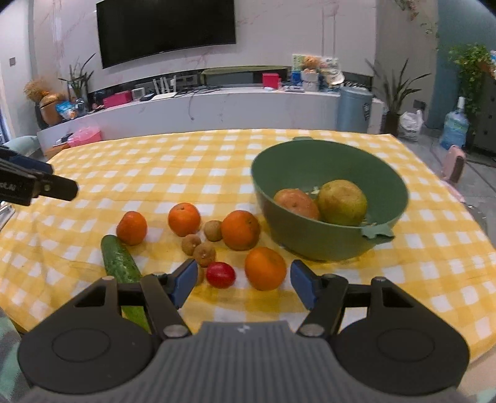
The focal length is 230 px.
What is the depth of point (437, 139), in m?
1.72
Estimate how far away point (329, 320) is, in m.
0.06
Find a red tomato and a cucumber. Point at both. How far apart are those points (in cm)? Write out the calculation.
Red tomato: pixel (221, 276), depth: about 22.9 cm
Cucumber: pixel (119, 265), depth: about 21.7 cm
Difference in the image plane: about 10.9 cm
Depth difference = 22.9 - 21.7 = 1.2 cm
Distance = sqrt(difference in the image plane^2 + depth difference^2) = sqrt(10.9^2 + 1.2^2) = 11.0 cm
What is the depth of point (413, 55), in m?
1.33
